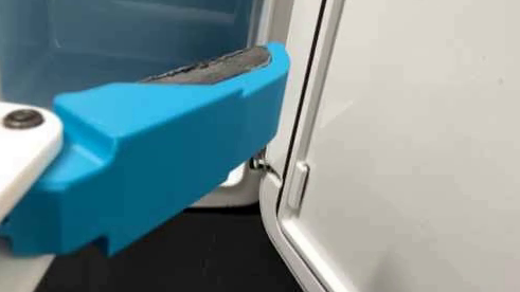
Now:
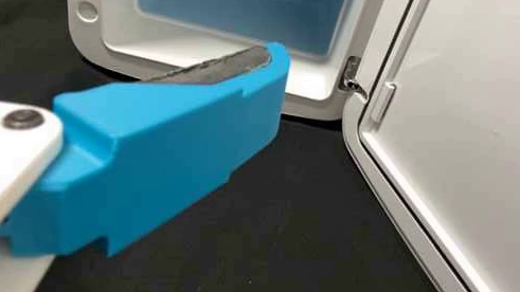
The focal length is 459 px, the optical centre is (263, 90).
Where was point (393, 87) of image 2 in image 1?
[306, 168]
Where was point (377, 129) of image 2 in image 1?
[297, 216]
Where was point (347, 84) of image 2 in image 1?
[258, 165]
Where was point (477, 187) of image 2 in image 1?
[412, 290]
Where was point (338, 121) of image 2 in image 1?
[256, 204]
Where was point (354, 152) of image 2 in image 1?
[276, 242]
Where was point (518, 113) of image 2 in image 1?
[442, 204]
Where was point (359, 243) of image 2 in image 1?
out of view
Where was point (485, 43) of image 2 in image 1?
[392, 120]
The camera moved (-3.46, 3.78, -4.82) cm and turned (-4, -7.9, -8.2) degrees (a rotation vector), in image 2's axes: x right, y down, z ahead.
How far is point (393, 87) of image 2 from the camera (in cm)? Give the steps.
Same point in image 1: (306, 168)
Lens distortion: small
With the camera's turn undone = (306, 168) rotated by (4, 7.9, 8.2) degrees = (361, 147)
Shift in y = 147 - 87 = 60 px
Pixels from centre = 147 - 90 = 57 px
Depth = (focal length * move down - pixels from centre * move ahead) / shift = (459 * 3.78 - 57 * (-4.82)) / 60 = (1735.02 - (-274.74)) / 60 = 2009.76 / 60 = 33.5 cm
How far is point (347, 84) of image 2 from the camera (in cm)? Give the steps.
Same point in image 1: (258, 165)
Lens distortion: small
With the camera's turn undone = (258, 165) rotated by (4, 7.9, 8.2) degrees = (313, 136)
Shift in y = 136 - 84 = 52 px
Pixels from centre = 136 - 90 = 46 px
Depth = (focal length * move down - pixels from centre * move ahead) / shift = (459 * 3.78 - 46 * (-4.82)) / 52 = (1735.02 - (-221.72)) / 52 = 1956.74 / 52 = 37.6 cm
